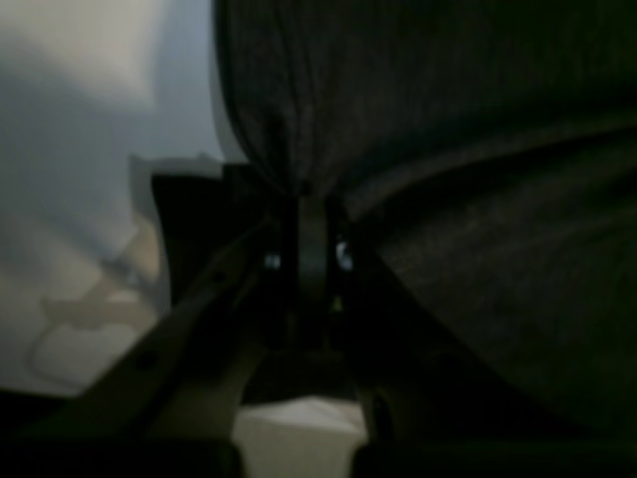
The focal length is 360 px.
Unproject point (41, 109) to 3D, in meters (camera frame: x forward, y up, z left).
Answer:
(0.150, 0.056, 0.120)

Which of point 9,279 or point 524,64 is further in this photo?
point 9,279

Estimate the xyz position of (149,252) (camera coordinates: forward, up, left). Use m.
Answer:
(0.167, -0.006, 0.080)

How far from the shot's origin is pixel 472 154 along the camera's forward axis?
136 mm

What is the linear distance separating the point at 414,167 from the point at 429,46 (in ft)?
0.133

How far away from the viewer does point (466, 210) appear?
14.4cm

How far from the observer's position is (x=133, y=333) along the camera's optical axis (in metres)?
0.185

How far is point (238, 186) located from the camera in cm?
14.2

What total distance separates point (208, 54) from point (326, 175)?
0.062m

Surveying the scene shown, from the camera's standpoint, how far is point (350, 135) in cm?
13.3

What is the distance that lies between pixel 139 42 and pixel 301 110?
7.0 centimetres

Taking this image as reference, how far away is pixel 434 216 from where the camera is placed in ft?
0.477

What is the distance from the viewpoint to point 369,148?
0.135m

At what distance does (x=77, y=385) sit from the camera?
0.205 m

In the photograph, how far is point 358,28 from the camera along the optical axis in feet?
0.399

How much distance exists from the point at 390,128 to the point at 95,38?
0.396 feet

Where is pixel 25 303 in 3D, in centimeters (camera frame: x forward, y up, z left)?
(18.8, -3.5, 16.0)

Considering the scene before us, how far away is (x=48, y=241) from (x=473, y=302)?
0.206 meters

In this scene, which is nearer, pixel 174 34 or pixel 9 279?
pixel 174 34

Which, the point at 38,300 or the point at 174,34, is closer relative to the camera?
the point at 174,34
